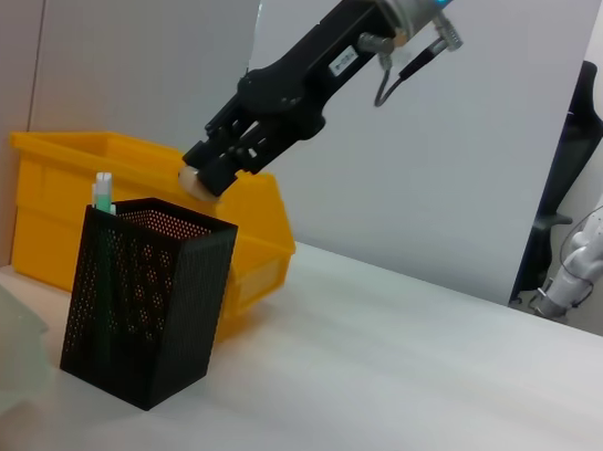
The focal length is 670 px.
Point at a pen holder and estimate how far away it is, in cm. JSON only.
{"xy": [154, 260], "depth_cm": 39.1}
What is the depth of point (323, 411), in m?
0.453
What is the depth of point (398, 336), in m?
0.622
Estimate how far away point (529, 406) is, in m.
0.532
